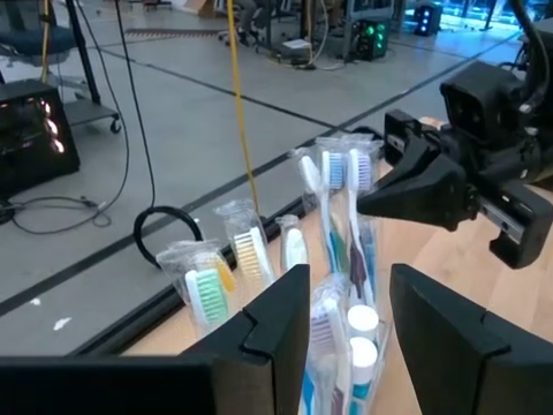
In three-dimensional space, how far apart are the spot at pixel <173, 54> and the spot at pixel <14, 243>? Close to 3414 mm.
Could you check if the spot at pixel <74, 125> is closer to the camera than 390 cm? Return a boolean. true
